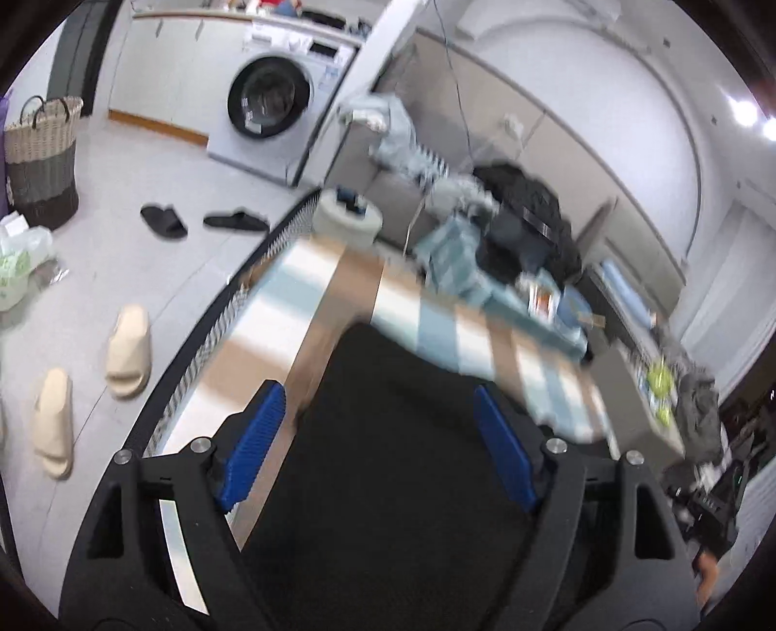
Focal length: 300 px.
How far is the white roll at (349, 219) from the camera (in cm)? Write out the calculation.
Actual size ≈ 29.0 cm
Edge pixels: (316, 208), (379, 230)
Size in pixels = √((379 - 316)² + (230 - 208)²) = 67 px
Distance from the camera = focal length × actual size / size in pixels = 300 × 29.0 / 67 = 129.9 cm
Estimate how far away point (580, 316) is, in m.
0.98
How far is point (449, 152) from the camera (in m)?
1.81
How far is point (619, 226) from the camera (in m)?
2.22
